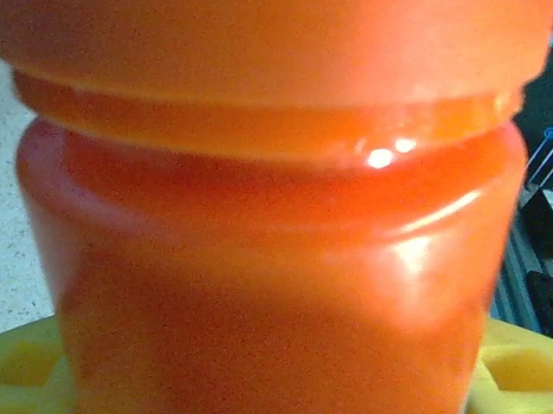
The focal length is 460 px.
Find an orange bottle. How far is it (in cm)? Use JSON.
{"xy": [272, 66], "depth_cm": 3.9}
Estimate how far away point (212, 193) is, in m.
0.044
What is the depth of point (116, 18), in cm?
3.9
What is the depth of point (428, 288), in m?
0.046
